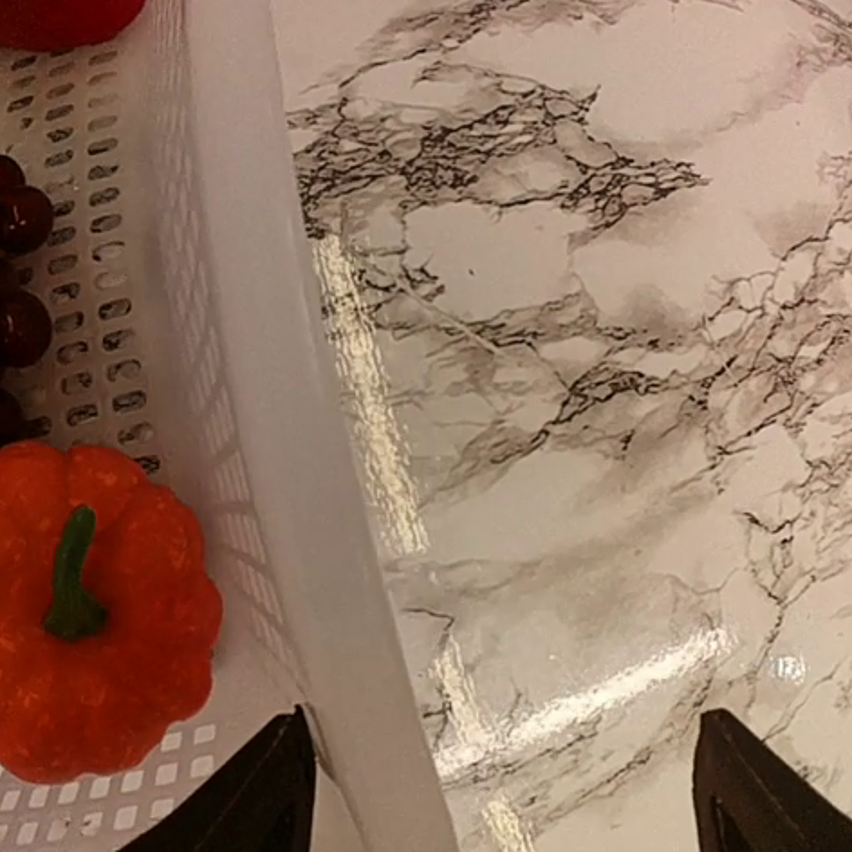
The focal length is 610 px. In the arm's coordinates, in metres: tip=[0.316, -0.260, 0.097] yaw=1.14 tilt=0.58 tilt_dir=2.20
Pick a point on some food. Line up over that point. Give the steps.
Food: pixel (71, 697)
Going straight down, the gripper lands at: (413, 623)
Gap right in the image ~ -0.085 m
Gap up in the image ~ -0.001 m
Image right, in the arm's axes = (cos(yaw), sin(yaw)) = (cos(1.14), sin(1.14)) = (0.418, 0.909)
Image up, in the arm's axes = (-sin(yaw), cos(yaw)) = (-0.909, 0.418)
Move = gap right * image right + gap up * image up = -0.085 * (0.418, 0.909) + (-0.001) * (-0.909, 0.418) = (-0.035, -0.078) m
New position = tip + move = (0.316, -0.260) + (-0.035, -0.078) = (0.281, -0.338) m
Distance to move = sqrt((-0.035)**2 + (-0.078)**2) = 0.085 m
Lined up before the move (within 0.02 m)? 0.085 >= 0.02, so no
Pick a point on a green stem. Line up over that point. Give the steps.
Green stem: pixel (74, 618)
Going straight down, the gripper lands at: (413, 623)
Gap right in the image ~ -0.084 m
Gap up in the image ~ 0.015 m
Image right, in the arm's axes = (cos(yaw), sin(yaw)) = (cos(1.14), sin(1.14)) = (0.418, 0.909)
Image up, in the arm's axes = (-sin(yaw), cos(yaw)) = (-0.909, 0.418)
Move = gap right * image right + gap up * image up = -0.084 * (0.418, 0.909) + 0.015 * (-0.909, 0.418) = (-0.049, -0.070) m
New position = tip + move = (0.316, -0.260) + (-0.049, -0.070) = (0.267, -0.330) m
Distance to move = sqrt((-0.049)**2 + (-0.070)**2) = 0.085 m
Lined up before the move (within 0.02 m)? 0.085 >= 0.02, so no
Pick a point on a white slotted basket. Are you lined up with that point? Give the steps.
White slotted basket: pixel (190, 363)
Going straight down, the gripper lands at: (413, 623)
Gap right in the image ~ -0.067 m
Gap up in the image ~ 0.079 m
Image right, in the arm's axes = (cos(yaw), sin(yaw)) = (cos(1.14), sin(1.14)) = (0.418, 0.909)
Image up, in the arm's axes = (-sin(yaw), cos(yaw)) = (-0.909, 0.418)
Move = gap right * image right + gap up * image up = -0.067 * (0.418, 0.909) + 0.079 * (-0.909, 0.418) = (-0.100, -0.028) m
New position = tip + move = (0.316, -0.260) + (-0.100, -0.028) = (0.216, -0.288) m
Distance to move = sqrt((-0.100)**2 + (-0.028)**2) = 0.104 m
Lined up (within 0.02 m)? 0.104 >= 0.02, so no
